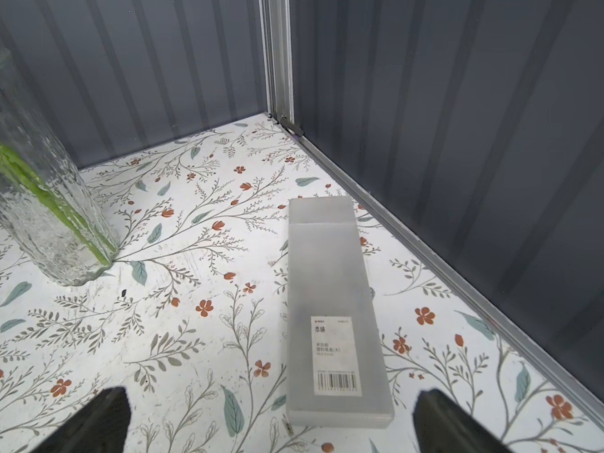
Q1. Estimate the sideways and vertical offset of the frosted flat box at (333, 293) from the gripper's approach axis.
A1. Right: 49 mm and down: 73 mm.

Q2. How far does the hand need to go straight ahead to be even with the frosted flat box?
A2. 148 mm.

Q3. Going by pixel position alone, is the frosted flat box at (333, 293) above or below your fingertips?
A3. Above.

